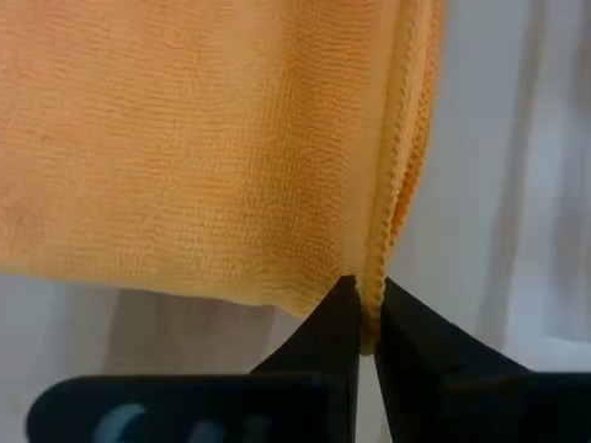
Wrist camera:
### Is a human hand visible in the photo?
No, there is no human hand visible.

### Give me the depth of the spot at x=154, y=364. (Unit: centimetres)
11.7cm

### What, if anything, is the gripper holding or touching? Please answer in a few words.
The edge of an orange cloth.

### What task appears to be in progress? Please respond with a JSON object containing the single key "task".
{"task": "manipulating a cloth, possibly folding or unfolding it"}

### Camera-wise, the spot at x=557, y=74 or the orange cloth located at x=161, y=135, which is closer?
the orange cloth located at x=161, y=135

